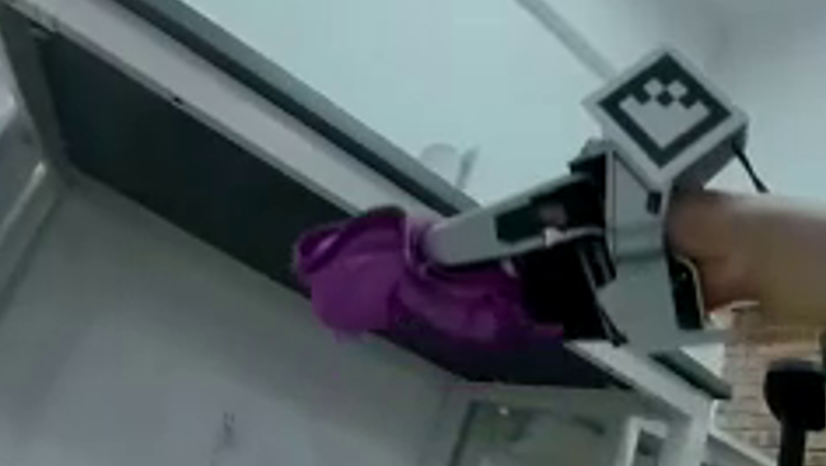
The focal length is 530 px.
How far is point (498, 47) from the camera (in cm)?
180.5
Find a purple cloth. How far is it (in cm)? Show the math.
Location: (369, 275)
Opposite edges: (294, 267), (521, 285)
Size in the image = √((521 − 294)² + (285 − 267)²) = 228 px
Real size ≈ 14.4 cm
Depth = focal length × real size ÷ size in the image = 530 × 14.4 ÷ 228 = 33.5 cm
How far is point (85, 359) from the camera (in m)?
0.98
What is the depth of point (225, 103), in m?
0.49
